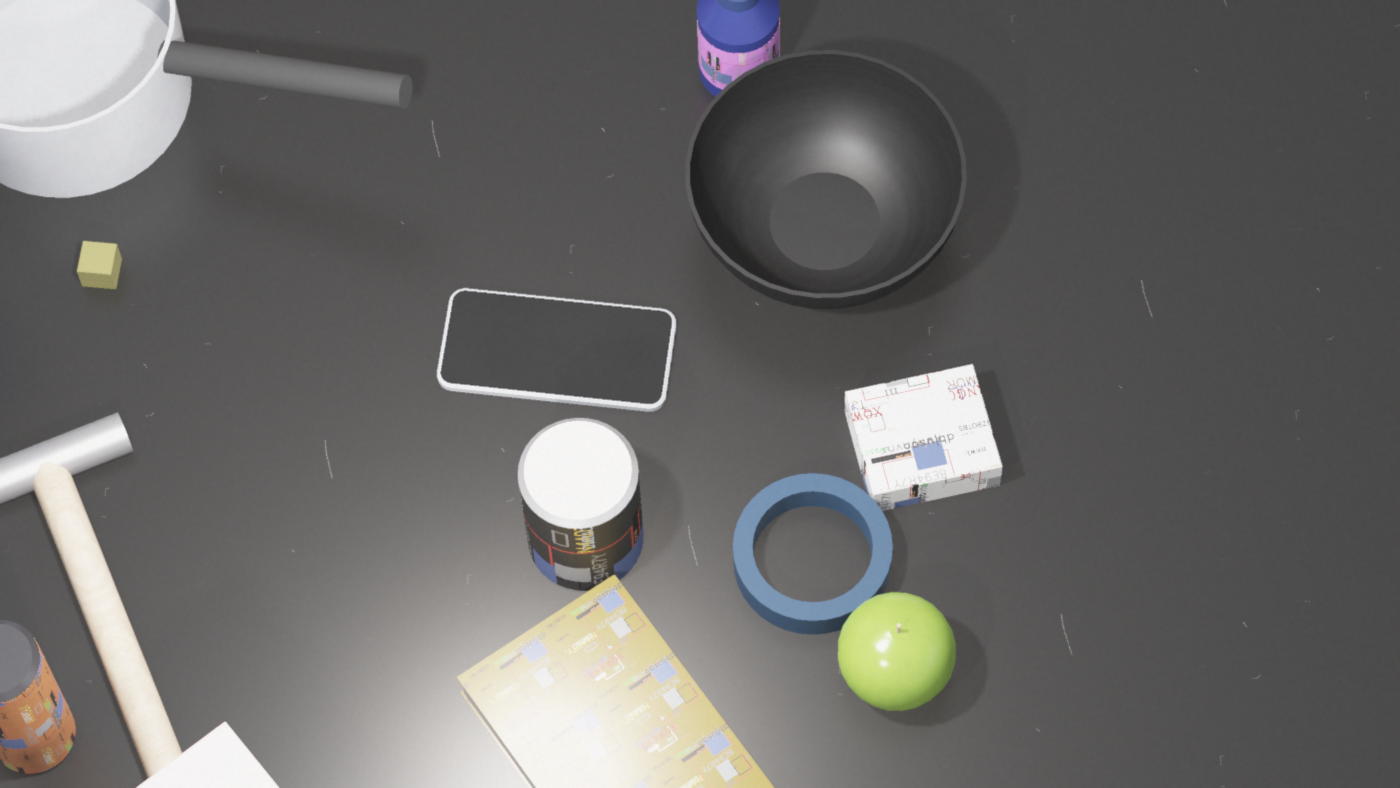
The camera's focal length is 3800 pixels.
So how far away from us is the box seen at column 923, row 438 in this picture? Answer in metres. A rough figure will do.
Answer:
About 2.4 meters.
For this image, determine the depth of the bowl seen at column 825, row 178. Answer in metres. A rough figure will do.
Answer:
About 2.5 meters.
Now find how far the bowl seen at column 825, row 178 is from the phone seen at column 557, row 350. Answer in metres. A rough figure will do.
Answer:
About 0.2 meters.
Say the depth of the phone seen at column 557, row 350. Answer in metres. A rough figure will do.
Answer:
About 2.5 meters.
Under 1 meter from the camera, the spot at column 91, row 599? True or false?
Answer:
False.
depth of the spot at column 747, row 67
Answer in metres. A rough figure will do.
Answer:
About 2.5 meters.
